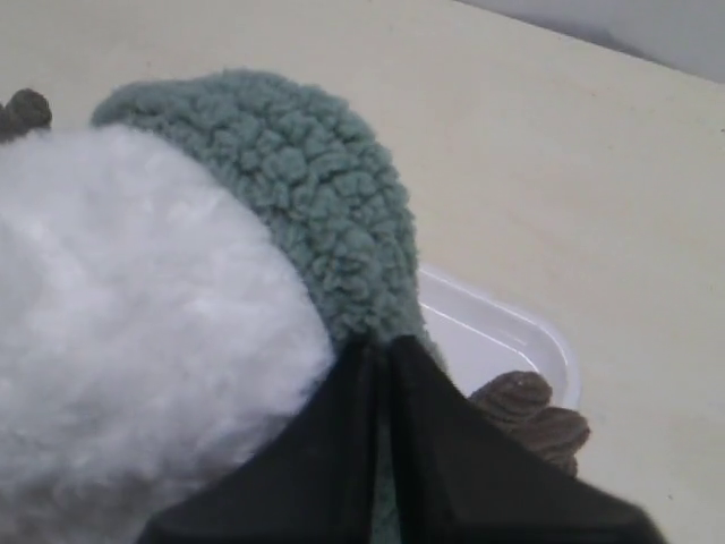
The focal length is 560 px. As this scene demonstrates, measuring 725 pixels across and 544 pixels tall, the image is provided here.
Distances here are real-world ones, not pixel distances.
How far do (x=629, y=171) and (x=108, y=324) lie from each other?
32.1 cm

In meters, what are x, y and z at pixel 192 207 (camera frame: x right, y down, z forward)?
(-0.034, -0.008, 0.112)

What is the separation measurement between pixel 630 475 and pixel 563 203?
0.484 feet

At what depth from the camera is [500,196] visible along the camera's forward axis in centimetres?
32.7

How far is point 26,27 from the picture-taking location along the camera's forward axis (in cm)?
37.8

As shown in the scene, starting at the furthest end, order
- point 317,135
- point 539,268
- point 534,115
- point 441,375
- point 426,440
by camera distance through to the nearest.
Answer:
point 534,115
point 539,268
point 317,135
point 441,375
point 426,440

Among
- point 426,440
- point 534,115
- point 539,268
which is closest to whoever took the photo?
point 426,440

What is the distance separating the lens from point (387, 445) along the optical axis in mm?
112

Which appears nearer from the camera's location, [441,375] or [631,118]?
[441,375]

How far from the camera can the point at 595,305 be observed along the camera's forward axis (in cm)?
29.6

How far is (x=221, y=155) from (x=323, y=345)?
1.75 inches

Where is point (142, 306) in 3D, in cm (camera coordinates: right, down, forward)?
(-4.1, 1.0, 10.4)

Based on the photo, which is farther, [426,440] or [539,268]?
[539,268]

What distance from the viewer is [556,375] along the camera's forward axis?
0.903 feet

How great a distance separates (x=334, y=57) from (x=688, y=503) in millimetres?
318

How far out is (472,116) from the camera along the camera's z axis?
0.356 m

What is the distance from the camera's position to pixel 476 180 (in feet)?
1.086

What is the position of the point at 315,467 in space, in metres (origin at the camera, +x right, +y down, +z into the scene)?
(-0.006, 0.027, 0.068)

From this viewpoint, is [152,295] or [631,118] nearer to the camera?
[152,295]

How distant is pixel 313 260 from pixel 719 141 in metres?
0.343

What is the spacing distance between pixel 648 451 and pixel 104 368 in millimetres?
250

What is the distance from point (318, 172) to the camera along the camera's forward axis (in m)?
0.117

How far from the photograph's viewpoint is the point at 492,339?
0.283 m
